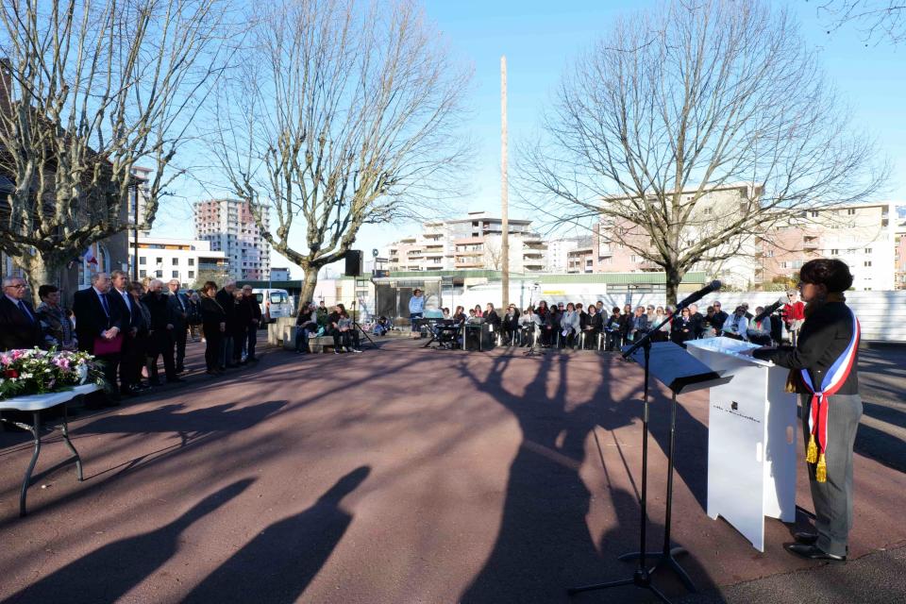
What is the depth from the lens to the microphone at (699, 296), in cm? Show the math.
Opposite edges: (676, 307), (721, 282)
Actual size parallel to the image plane: about 27.8 cm
Apparent size = sqrt((721 - 676)^2 + (307 - 282)^2) = 51 px
Focal length: about 630 px
Depth = focal length * actual size / apparent size = 630 * 27.8 / 51 = 343.4 cm
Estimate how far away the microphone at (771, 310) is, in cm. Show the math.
Opposite edges: (753, 317), (785, 303)
Actual size parallel to the image plane: about 21.1 cm
Apparent size = sqrt((785 - 753)^2 + (317 - 303)^2) = 35 px
Depth = focal length * actual size / apparent size = 630 * 21.1 / 35 = 379.8 cm
